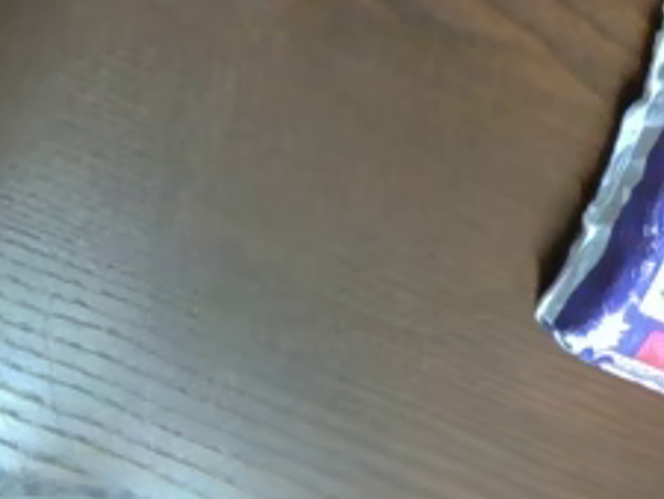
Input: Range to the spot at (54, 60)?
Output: Roughly 12.1 in
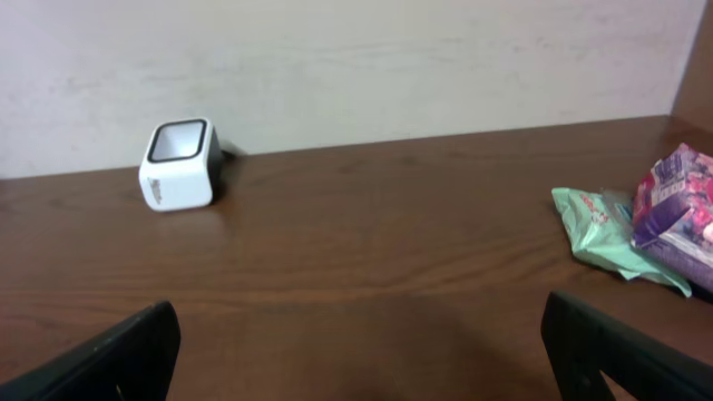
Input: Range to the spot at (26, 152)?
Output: Roughly 23.3 in
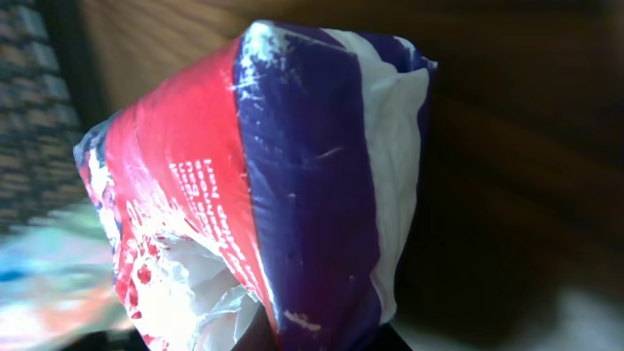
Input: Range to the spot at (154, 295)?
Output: Roughly 4.7 in
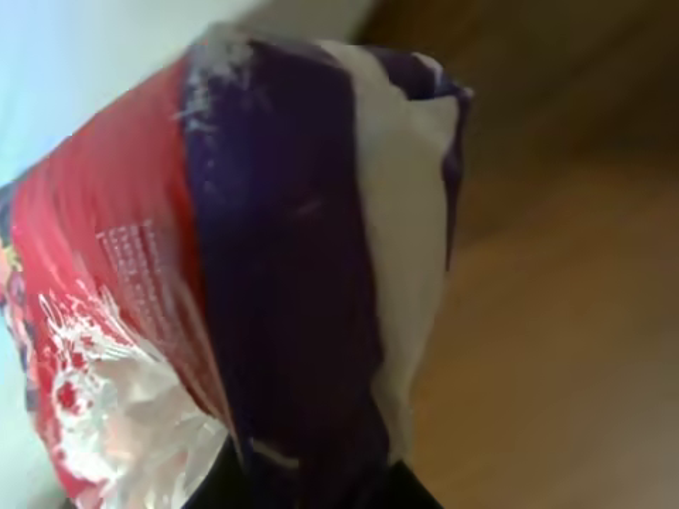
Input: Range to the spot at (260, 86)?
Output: Roughly 2.5 in
